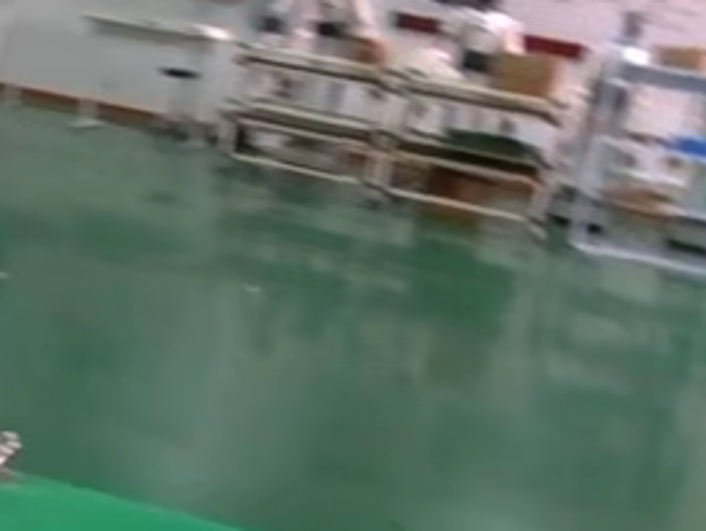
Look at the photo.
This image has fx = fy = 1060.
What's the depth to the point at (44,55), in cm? ~688.0 cm
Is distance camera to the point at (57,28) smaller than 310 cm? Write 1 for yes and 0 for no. 0
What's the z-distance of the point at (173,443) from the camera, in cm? ~275.2 cm
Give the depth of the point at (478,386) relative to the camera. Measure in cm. ~354.3 cm
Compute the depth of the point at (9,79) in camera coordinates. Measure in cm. ~692.4 cm
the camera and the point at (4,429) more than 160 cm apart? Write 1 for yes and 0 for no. 1
